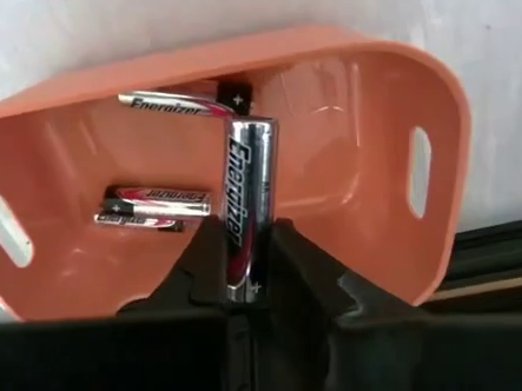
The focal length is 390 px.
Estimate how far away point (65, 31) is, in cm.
14.9
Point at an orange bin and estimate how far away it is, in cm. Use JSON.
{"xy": [350, 88], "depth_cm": 15.5}
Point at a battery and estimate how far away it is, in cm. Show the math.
Position in the image: (252, 131)
Opposite edges: (242, 302), (252, 118)
Span in the image = sqrt((252 - 242)^2 + (302 - 118)^2) = 184 px
Actual span ≈ 4.8 cm
Depth = focal length * actual span / span in the image = 390 * 4.8 / 184 = 10.2 cm
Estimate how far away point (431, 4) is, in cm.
13.6
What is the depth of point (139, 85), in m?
0.10
